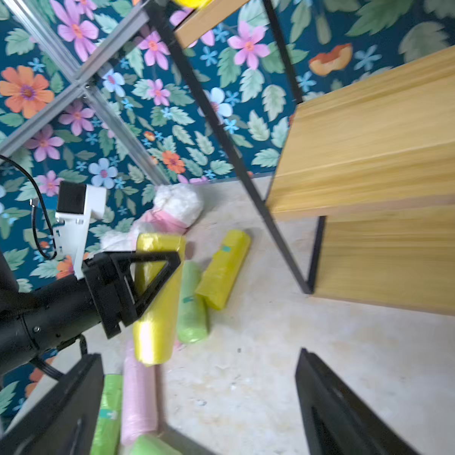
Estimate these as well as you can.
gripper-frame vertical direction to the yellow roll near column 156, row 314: down
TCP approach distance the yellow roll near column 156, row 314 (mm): 126
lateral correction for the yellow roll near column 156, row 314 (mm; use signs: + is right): -38
